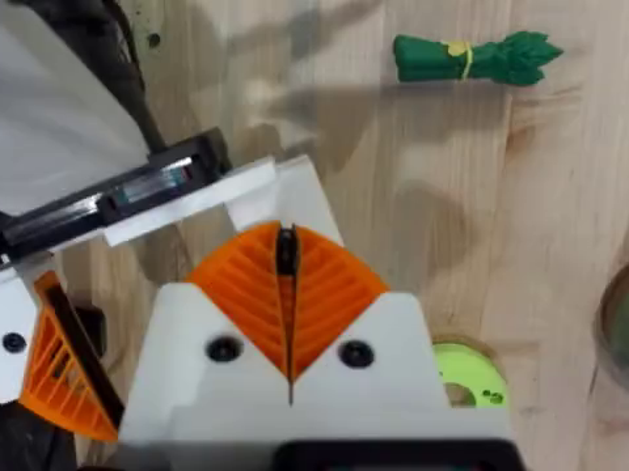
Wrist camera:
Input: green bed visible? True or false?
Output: false
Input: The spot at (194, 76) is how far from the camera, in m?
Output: 0.354m
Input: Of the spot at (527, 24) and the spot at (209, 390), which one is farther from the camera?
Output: the spot at (527, 24)
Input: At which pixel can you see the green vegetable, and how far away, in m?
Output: (472, 59), 0.319m
